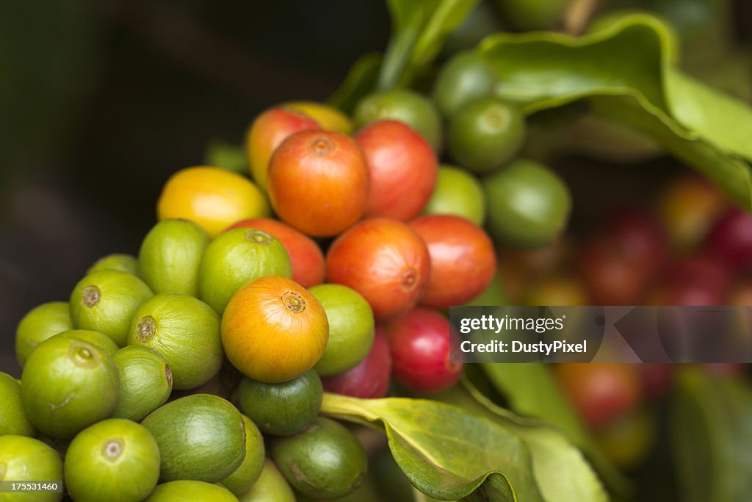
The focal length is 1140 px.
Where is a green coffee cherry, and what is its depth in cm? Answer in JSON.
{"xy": [197, 438], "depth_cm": 14.8}
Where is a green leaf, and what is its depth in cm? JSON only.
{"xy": [551, 410], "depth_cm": 20.9}
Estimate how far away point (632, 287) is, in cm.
26.5
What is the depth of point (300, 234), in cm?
17.9
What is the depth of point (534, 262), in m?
0.264
